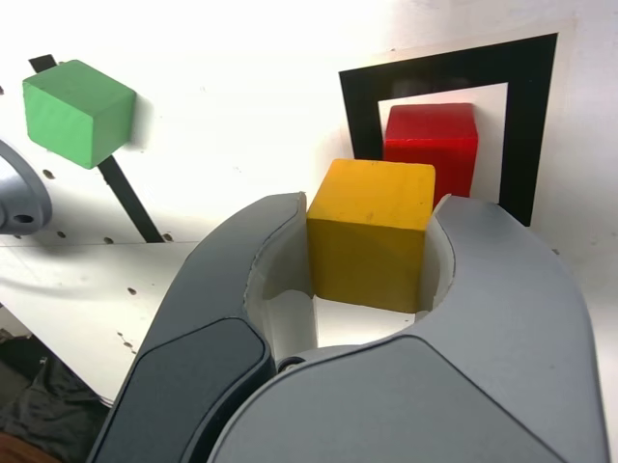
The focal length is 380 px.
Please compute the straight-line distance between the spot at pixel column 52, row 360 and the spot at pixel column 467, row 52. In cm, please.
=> 118.4cm
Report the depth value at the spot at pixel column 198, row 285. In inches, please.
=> 3.3in
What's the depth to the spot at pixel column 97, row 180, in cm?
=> 28.6cm
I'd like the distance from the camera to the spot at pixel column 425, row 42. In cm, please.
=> 17.6cm
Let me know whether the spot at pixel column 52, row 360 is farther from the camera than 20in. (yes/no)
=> yes
